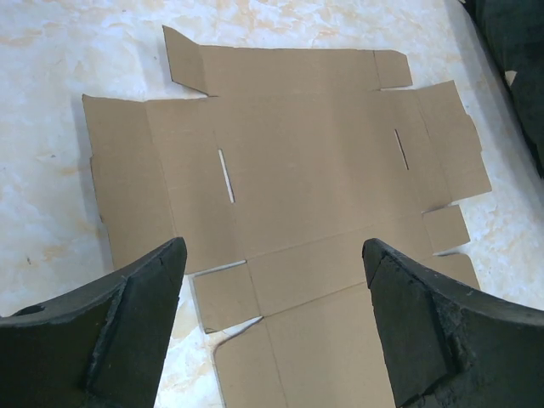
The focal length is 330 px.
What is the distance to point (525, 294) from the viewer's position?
0.502 meters

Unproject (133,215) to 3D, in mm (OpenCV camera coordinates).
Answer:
(-133, 10, 307)

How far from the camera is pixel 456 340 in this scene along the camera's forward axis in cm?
7.4

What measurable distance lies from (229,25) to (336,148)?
7.72 inches

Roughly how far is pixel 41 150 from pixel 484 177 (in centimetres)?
54.9

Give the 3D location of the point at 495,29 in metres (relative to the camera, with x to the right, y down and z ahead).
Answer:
(0.366, -0.292, 0.548)

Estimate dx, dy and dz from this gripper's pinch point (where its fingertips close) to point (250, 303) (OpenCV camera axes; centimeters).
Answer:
(-2.7, 7.9, 18.3)

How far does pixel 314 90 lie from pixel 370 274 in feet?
1.088

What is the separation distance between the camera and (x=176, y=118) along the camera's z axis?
343mm

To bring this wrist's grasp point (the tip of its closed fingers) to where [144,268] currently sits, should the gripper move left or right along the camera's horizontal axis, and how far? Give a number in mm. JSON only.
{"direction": "left", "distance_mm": 44}

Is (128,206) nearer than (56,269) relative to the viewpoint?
No

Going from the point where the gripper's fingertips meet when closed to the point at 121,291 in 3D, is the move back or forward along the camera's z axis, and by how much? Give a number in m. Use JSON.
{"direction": "back", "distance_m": 0.059}

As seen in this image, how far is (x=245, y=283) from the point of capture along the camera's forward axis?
1.098ft

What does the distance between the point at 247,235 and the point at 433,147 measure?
320mm

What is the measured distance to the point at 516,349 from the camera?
0.056m

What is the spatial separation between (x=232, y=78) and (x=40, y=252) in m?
0.258

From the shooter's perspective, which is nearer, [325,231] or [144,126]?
[144,126]

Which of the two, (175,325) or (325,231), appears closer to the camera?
(175,325)

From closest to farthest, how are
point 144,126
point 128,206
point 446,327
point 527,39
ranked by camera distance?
point 446,327 < point 128,206 < point 144,126 < point 527,39

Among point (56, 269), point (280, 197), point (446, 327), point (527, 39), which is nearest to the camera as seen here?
point (446, 327)

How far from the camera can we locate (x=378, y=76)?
0.476m

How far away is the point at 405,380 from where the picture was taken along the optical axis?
0.104 meters

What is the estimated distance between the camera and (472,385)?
70mm

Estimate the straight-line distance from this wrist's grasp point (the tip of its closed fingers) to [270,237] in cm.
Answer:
20.8

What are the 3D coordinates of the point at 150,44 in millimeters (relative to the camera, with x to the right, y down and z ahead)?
(-133, -170, 349)

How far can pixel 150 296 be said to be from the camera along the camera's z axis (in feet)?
0.358

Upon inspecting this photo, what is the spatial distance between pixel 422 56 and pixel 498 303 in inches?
21.55
